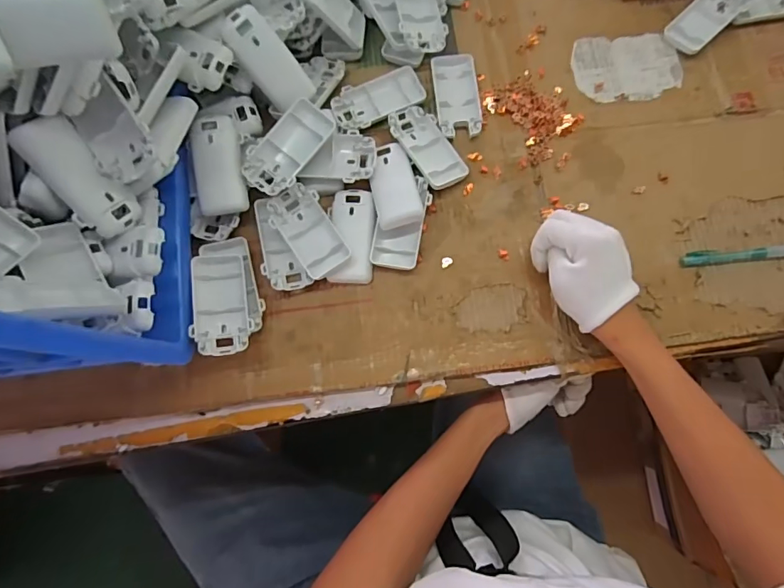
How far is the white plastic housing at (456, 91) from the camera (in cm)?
50.9
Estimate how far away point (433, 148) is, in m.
0.487
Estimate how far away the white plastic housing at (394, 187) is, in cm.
47.9
